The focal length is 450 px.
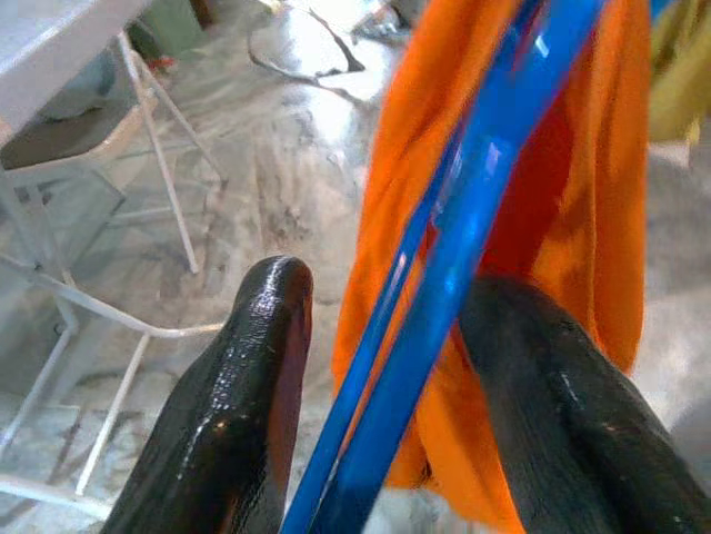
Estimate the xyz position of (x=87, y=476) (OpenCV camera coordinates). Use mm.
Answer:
(-475, 370, 789)

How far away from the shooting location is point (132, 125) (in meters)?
1.06

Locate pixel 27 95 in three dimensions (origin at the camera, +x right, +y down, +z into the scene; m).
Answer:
(-0.322, -0.164, 0.440)

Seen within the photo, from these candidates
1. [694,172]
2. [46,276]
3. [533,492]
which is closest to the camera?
[533,492]

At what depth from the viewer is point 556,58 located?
0.243ft

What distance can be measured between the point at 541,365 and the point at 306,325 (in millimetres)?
40

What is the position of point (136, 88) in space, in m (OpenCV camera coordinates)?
(-0.518, -0.408, 1.049)

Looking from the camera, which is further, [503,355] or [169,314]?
[169,314]

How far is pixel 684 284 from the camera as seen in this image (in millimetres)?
908

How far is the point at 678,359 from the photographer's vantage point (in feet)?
2.68

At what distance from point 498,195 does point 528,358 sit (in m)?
0.03

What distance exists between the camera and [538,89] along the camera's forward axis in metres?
0.07

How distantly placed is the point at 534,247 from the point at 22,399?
1312mm

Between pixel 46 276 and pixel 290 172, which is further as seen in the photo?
pixel 290 172

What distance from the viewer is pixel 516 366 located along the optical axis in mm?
72

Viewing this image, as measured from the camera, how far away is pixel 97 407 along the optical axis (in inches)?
39.39

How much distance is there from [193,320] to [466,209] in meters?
1.12

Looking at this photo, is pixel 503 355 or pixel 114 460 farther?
pixel 114 460

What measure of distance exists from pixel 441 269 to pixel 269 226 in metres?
1.24

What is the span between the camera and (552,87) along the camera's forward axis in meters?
0.07

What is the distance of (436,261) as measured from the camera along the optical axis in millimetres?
78

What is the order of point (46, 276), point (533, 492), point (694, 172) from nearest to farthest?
1. point (533, 492)
2. point (46, 276)
3. point (694, 172)

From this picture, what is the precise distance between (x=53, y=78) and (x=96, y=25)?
10.3cm
